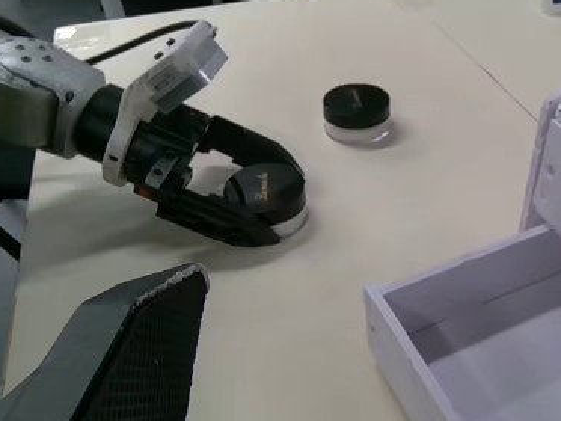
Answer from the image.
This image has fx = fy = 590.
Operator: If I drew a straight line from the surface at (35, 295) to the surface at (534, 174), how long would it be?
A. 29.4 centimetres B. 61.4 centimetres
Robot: A
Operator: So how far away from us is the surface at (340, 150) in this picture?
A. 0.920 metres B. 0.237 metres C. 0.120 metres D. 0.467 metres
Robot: D
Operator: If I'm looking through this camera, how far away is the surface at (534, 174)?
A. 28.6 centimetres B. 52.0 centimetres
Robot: A
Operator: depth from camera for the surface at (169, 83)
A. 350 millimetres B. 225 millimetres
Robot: A
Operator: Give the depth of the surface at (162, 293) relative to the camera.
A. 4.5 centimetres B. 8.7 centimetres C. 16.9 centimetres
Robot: B
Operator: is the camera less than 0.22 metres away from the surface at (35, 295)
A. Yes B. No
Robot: B
